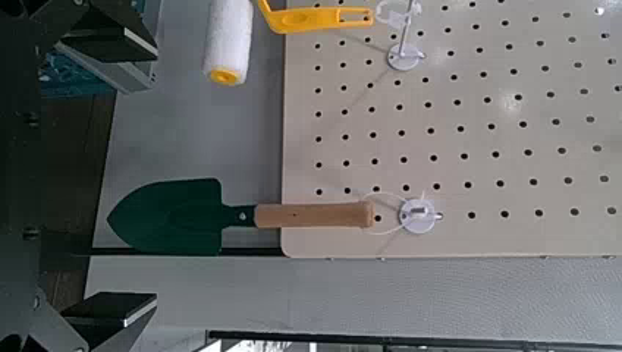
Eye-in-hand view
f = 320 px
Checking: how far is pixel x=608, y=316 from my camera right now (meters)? 0.283
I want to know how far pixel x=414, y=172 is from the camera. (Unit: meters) 0.315
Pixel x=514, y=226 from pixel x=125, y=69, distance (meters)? 0.370
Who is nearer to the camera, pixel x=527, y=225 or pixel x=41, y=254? pixel x=527, y=225
